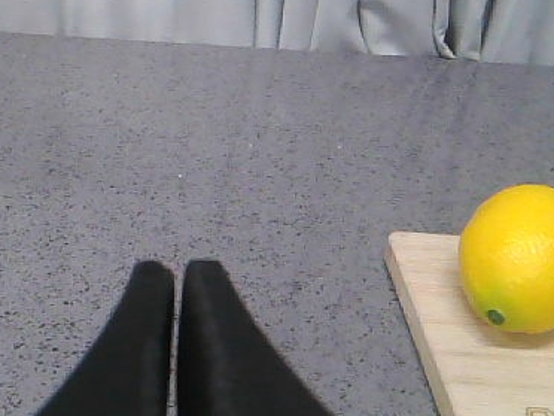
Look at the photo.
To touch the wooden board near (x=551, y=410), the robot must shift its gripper 17.1 cm right, 17.5 cm down and 16.6 cm forward.
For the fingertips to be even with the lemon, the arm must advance 21.1 cm.
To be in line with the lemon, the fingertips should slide 17.2 cm right.
